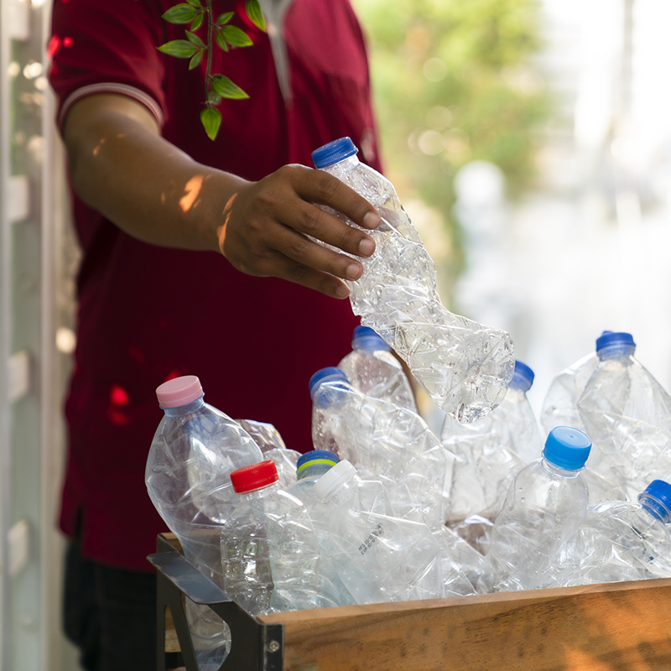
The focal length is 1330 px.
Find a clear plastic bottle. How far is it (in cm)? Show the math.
Position in the image: (416, 303)
Endpoints: (327, 144), (484, 413)
Apparent span = sqrt((484 - 327)^2 + (413 - 144)^2) = 311 px
Physical span: about 23.1 cm
Depth = focal length * physical span / apparent span = 1330 * 23.1 / 311 = 98.8 cm
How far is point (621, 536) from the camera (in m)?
0.956
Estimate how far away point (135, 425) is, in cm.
123.7
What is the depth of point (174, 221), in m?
0.960
